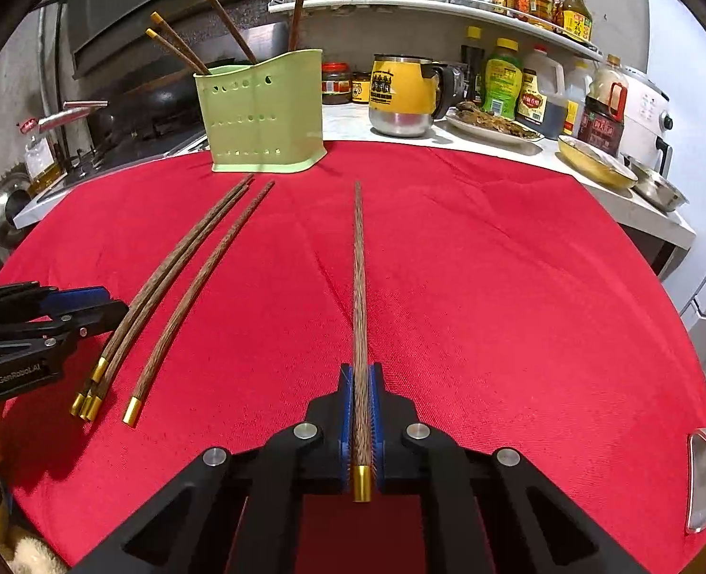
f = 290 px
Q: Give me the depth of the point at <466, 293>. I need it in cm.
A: 16.8
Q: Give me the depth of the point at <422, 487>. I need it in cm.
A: 5.8
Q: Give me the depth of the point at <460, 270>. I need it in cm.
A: 18.3
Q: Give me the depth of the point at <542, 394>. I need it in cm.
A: 11.9
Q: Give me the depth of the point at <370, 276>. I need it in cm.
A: 17.9
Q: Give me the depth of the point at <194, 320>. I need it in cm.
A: 15.6
